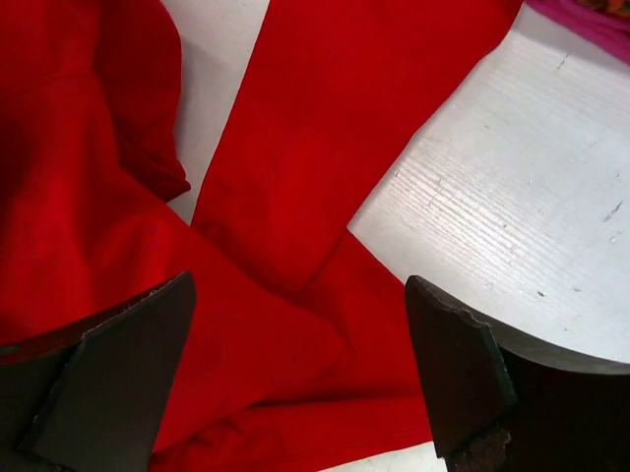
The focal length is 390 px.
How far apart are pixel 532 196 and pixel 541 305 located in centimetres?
7.4

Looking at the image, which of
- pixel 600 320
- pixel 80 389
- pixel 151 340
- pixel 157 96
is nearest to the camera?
pixel 80 389

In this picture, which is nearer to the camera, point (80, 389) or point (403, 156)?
point (80, 389)

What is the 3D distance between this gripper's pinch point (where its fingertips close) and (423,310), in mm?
48

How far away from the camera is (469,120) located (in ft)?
0.875

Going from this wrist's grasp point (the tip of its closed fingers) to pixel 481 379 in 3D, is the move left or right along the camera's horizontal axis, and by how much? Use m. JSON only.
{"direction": "right", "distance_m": 0.042}

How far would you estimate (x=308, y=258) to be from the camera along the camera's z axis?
0.961 ft

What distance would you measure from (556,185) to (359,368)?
0.186m

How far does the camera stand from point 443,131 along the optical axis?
0.889 feet

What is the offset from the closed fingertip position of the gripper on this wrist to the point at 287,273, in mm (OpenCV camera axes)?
(-15, 8, 147)

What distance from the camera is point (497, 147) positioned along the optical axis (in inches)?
10.34

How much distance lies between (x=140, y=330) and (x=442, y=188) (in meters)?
0.226

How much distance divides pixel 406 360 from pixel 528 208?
0.442 ft

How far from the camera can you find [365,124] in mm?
278

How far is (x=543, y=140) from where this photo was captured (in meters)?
0.256

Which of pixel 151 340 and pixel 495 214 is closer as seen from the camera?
pixel 151 340

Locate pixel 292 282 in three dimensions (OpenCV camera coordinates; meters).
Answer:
(-0.017, 0.031, 0.296)

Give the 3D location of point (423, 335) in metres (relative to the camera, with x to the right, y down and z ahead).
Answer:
(0.036, 0.031, 0.127)

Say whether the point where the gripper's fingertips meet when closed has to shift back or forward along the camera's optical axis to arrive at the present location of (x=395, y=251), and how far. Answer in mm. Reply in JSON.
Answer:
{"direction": "forward", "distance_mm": 132}

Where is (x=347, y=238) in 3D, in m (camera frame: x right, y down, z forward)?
(0.024, -0.003, 0.288)

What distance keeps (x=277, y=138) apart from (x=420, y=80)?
4.41 inches

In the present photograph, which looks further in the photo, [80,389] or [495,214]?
[495,214]

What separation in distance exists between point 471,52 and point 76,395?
290 millimetres

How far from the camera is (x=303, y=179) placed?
0.291 m

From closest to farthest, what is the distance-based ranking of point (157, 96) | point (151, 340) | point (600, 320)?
point (151, 340)
point (600, 320)
point (157, 96)

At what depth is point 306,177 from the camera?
29.0cm

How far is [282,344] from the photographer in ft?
0.909
